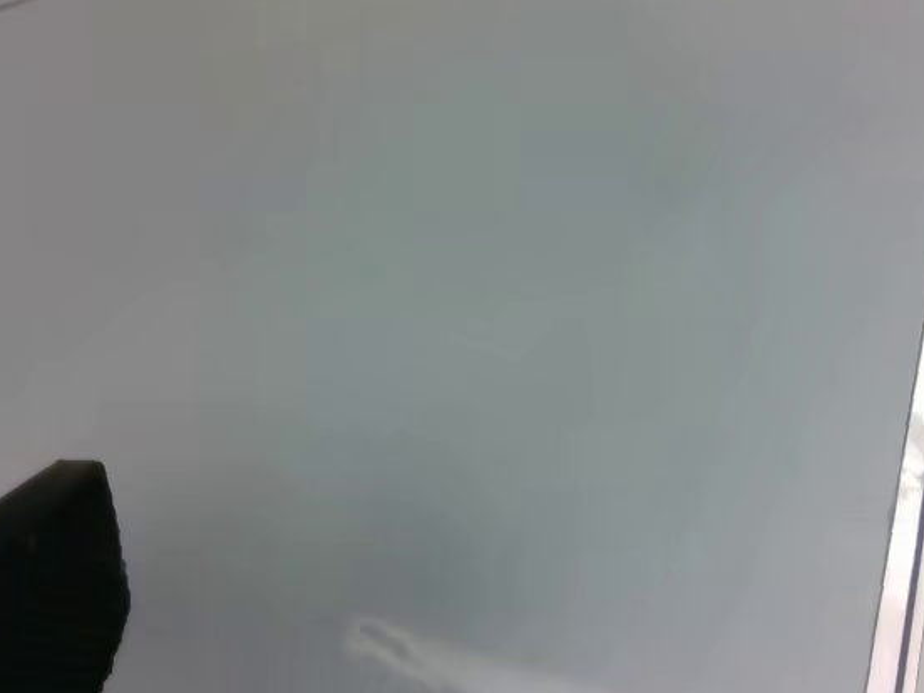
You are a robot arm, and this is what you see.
- How much further along its pointing direction must the tool tip go to reach the level of the whiteboard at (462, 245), in centimeters? Roughly is fine. Just the number.
= 38
- Q: lateral offset of the whiteboard from the end effector's fingertips. Give it in centimeters. Roughly is fine.
= 2 to the left
